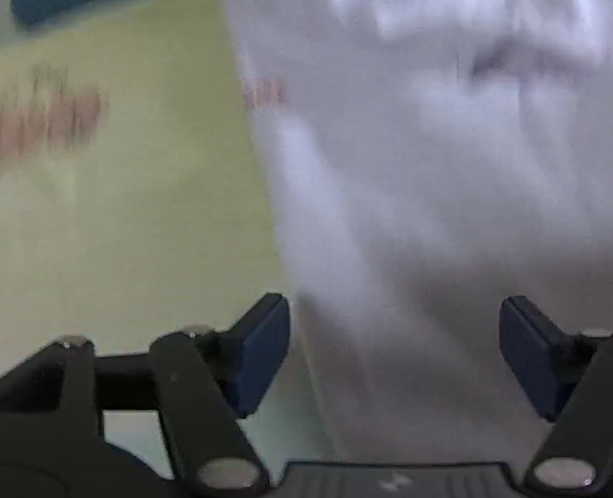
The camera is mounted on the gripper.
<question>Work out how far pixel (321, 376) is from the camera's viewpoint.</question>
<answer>~183 millimetres</answer>
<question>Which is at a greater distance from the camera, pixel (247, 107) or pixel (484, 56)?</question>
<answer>pixel (247, 107)</answer>
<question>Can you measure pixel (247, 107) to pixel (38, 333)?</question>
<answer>~152 millimetres</answer>
